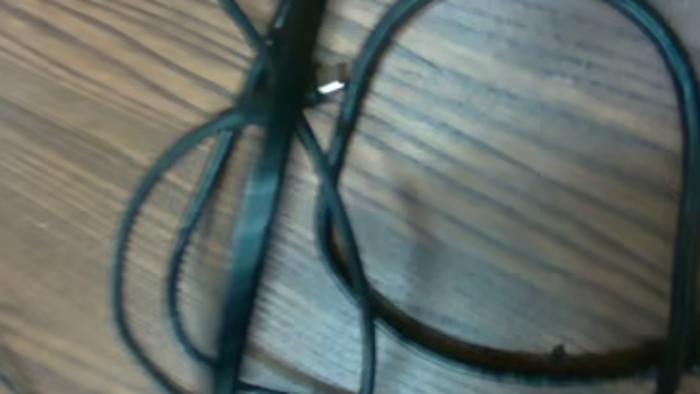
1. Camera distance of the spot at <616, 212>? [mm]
165 millimeters
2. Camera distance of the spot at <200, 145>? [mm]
203 millimeters
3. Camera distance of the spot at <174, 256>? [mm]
217 millimeters
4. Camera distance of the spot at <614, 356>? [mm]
174 millimeters
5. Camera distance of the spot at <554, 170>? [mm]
168 millimeters
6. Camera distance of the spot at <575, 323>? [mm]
175 millimeters
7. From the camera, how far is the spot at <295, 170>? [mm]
194 millimeters
